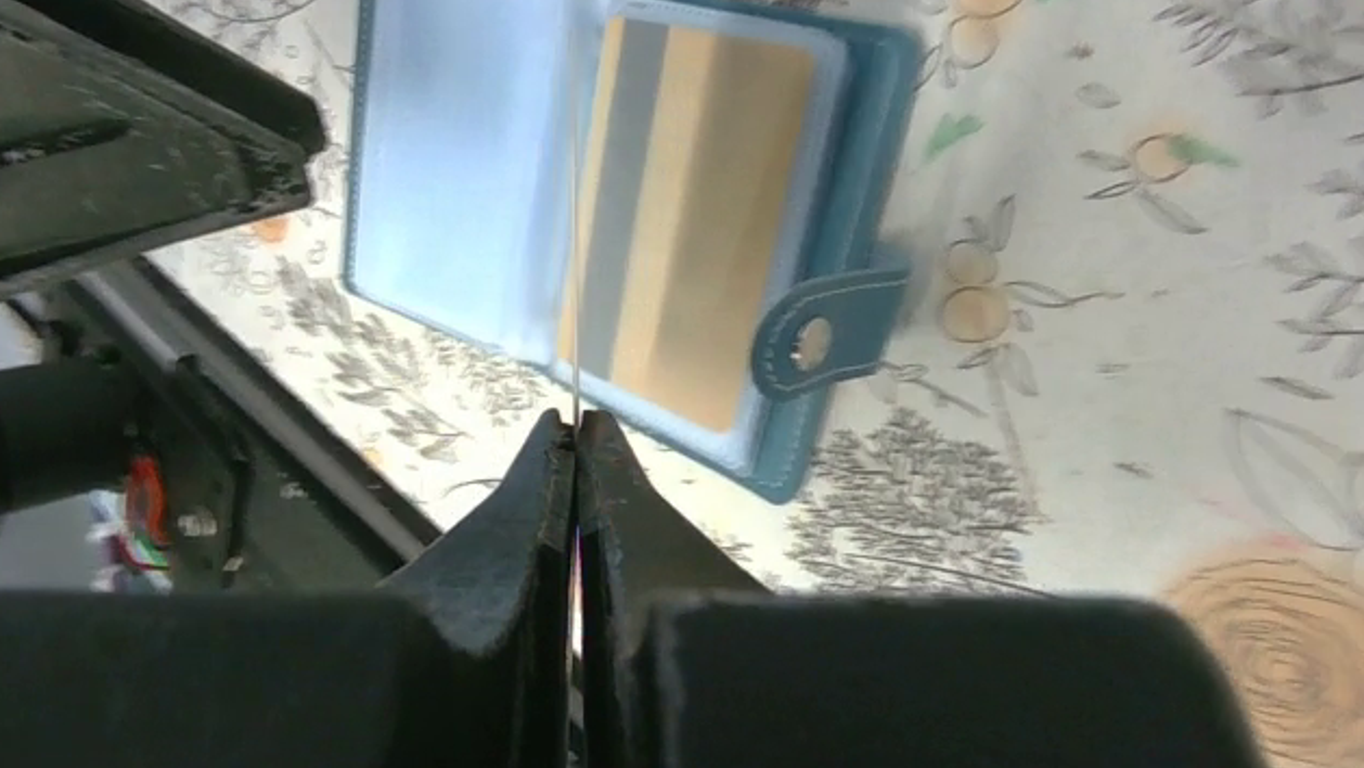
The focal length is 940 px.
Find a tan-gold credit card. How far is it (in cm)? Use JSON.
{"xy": [699, 90], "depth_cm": 20.3}
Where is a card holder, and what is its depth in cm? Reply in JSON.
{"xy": [629, 142], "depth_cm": 21.7}
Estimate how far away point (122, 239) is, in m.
0.181
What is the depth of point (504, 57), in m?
0.233
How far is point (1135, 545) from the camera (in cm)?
16.7
